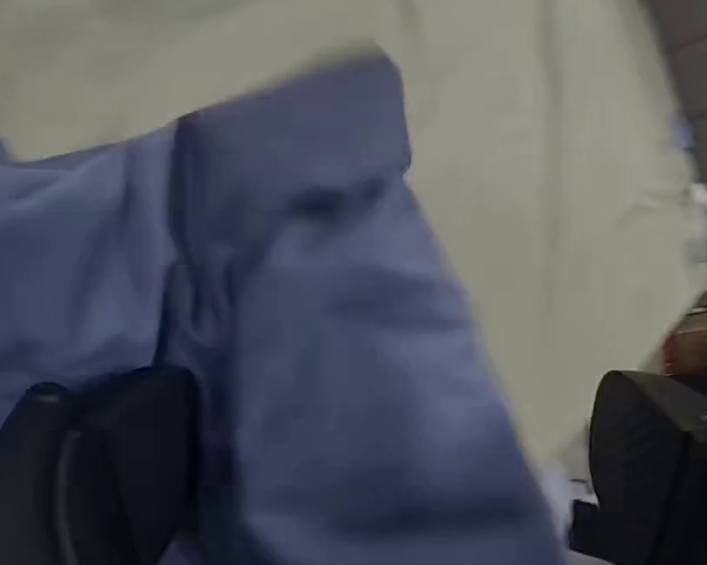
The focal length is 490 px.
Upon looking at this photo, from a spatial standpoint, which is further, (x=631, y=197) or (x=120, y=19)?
(x=631, y=197)

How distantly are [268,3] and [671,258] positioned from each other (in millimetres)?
644

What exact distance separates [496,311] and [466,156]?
9.1cm

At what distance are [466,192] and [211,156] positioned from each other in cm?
15.8

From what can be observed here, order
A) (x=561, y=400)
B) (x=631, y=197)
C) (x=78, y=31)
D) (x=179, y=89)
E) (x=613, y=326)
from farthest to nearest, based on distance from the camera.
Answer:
(x=631, y=197)
(x=613, y=326)
(x=561, y=400)
(x=179, y=89)
(x=78, y=31)

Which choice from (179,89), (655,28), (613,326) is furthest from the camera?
(655,28)

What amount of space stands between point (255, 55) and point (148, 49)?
4.5 cm

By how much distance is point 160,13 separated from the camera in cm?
14.6

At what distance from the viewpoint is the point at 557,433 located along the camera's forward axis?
31.2 cm

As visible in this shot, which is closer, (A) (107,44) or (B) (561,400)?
(A) (107,44)

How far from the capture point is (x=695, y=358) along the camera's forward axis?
2.04 metres

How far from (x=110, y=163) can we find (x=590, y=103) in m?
0.47

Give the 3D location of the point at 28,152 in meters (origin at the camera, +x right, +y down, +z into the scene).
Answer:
(-0.094, -0.031, 0.118)

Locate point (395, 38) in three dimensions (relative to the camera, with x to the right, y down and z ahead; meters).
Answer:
(0.021, -0.127, 0.233)

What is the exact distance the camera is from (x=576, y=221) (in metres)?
0.37

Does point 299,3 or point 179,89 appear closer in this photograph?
point 179,89

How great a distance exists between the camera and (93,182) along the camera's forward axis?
0.13m

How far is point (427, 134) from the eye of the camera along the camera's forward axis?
0.24 metres

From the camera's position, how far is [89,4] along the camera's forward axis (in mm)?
128

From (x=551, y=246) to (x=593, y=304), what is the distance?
87 millimetres

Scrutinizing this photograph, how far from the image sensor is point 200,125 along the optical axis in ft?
0.50

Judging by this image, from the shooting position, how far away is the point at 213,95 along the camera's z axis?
0.525 ft

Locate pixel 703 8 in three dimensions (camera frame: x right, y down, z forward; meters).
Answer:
(0.744, -0.540, 0.736)
